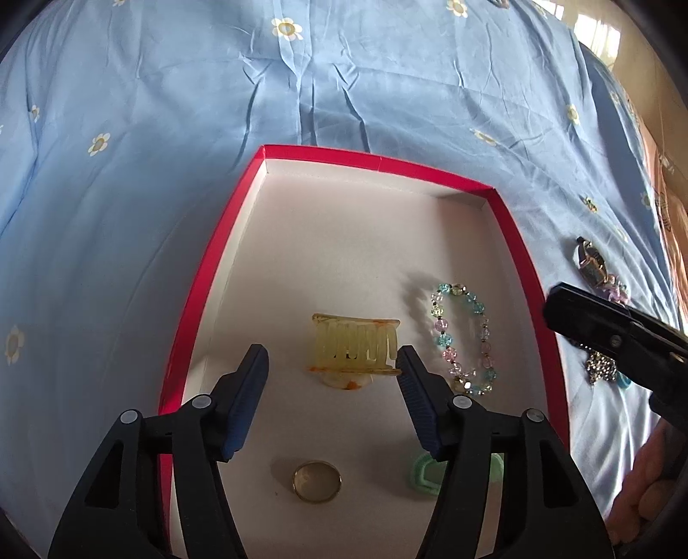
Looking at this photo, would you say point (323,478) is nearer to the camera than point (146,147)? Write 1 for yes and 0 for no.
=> 1
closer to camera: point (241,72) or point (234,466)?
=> point (234,466)
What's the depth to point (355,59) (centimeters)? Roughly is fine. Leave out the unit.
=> 29
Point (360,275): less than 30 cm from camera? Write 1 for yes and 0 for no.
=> 1
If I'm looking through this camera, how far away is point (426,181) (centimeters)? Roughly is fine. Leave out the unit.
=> 21
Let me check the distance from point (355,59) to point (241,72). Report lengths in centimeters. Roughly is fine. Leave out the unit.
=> 17
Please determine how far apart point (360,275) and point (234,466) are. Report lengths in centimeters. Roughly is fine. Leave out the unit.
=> 13
